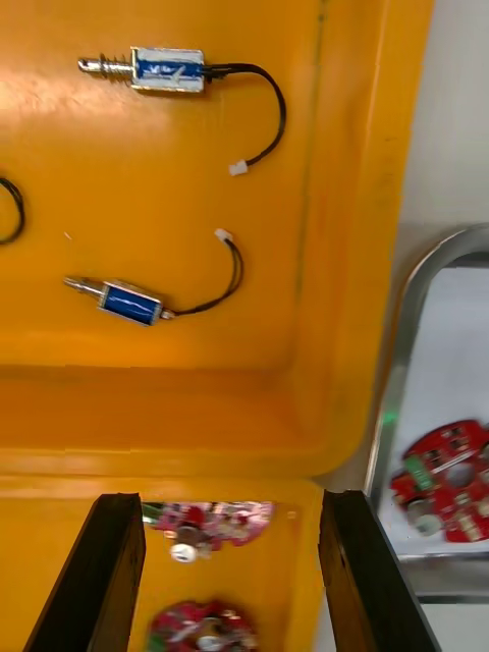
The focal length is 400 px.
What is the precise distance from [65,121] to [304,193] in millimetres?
118

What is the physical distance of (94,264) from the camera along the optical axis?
0.210 meters

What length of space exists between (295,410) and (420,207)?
0.121 metres

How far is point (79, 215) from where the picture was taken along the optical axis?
0.657 ft

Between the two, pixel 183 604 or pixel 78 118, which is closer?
pixel 78 118

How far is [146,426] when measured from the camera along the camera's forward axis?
0.189 meters

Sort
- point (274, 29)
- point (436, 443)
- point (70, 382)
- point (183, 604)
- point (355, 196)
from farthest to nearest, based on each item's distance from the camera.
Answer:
point (183, 604)
point (436, 443)
point (70, 382)
point (274, 29)
point (355, 196)

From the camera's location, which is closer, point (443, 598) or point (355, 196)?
point (355, 196)

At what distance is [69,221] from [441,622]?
41.4 centimetres

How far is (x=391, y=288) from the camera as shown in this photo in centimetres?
21.8

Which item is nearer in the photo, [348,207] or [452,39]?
[348,207]

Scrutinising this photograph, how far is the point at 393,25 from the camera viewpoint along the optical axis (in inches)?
4.66

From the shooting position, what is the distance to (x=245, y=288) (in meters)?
0.217

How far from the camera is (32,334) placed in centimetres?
22.3

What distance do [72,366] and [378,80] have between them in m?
0.202

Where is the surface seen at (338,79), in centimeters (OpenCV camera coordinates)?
(4.3, -9.8, 16.5)

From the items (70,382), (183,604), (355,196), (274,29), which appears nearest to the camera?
(355,196)

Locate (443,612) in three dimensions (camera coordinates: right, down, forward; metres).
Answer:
(0.171, 0.242, 0.323)

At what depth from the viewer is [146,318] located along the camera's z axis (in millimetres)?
206

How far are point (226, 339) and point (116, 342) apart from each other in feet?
0.204

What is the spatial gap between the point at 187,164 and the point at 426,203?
0.398 ft

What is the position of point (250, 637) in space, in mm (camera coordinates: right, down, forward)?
(12, 250, 307)

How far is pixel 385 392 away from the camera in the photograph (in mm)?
219
